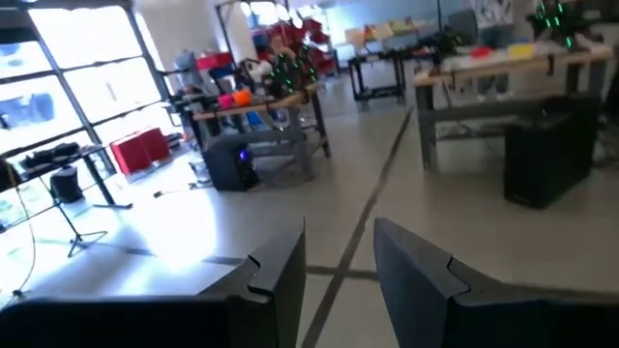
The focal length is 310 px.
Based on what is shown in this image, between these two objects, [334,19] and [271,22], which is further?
[334,19]

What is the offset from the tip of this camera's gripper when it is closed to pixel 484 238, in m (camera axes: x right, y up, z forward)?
(1.049, -0.360, 1.810)

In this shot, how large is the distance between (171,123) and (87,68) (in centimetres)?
146.7

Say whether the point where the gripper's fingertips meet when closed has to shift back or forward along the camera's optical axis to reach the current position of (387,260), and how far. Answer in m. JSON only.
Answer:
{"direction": "back", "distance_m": 0.019}

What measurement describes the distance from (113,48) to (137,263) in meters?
4.106

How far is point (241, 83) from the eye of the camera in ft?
11.167

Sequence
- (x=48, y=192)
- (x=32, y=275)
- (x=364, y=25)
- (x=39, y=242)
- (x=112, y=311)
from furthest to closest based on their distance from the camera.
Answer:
(x=364, y=25)
(x=48, y=192)
(x=39, y=242)
(x=32, y=275)
(x=112, y=311)

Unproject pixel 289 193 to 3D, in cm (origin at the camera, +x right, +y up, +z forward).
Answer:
(-22.6, -16.9, 314.1)

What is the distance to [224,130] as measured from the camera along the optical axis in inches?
141.70

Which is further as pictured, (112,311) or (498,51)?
(498,51)

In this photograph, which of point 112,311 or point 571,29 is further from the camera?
point 571,29

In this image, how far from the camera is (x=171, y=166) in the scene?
16.428 ft

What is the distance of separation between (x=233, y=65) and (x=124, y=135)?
100.06 inches

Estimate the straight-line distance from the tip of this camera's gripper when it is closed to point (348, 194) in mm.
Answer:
2744

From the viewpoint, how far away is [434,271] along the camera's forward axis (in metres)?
0.068

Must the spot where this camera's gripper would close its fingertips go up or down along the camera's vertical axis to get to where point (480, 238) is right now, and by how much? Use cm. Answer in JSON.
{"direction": "down", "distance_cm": 36.1}

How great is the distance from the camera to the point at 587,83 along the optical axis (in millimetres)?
2261

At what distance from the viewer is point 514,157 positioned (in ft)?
6.646

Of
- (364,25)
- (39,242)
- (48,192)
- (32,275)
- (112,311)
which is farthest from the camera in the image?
(364,25)

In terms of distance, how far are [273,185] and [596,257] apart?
2.630 metres

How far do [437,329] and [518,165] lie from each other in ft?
7.742

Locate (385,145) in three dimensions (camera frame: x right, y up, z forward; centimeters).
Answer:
(84.9, 36.5, 364.1)

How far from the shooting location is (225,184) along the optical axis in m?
3.515

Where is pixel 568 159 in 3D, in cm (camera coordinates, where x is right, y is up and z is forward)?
(165.9, 11.0, 200.8)

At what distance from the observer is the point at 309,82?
11.242ft

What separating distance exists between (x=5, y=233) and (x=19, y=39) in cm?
259.4

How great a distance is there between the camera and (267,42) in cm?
395.7
